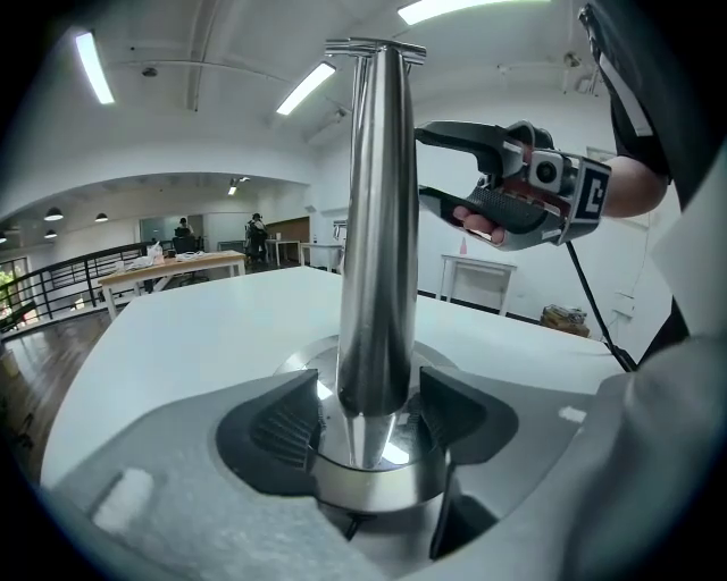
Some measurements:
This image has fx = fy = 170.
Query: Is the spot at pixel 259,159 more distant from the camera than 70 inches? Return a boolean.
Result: True
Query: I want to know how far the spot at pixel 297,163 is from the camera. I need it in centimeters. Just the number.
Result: 327.1
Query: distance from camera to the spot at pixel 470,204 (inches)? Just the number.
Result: 4.5
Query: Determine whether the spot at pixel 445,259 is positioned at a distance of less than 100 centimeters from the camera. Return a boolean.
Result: False
